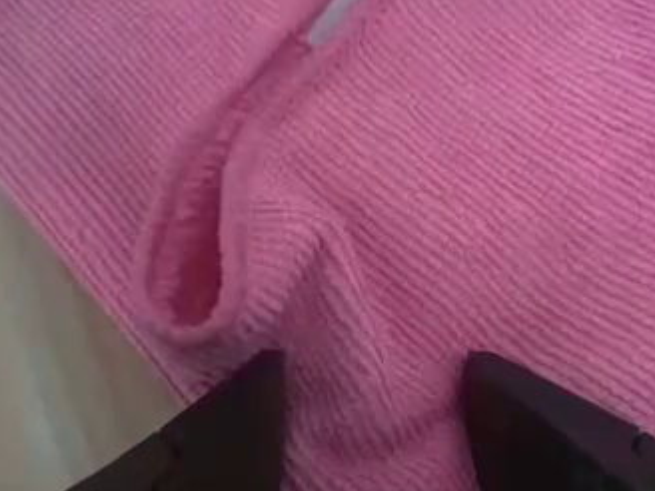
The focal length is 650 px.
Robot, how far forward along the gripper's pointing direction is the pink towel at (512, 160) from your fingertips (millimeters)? 20 mm
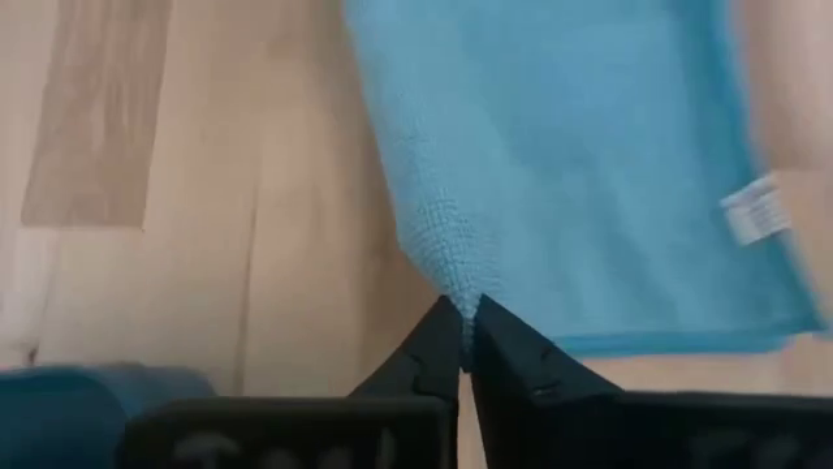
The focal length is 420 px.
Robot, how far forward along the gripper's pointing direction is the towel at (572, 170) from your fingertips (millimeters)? 87 mm
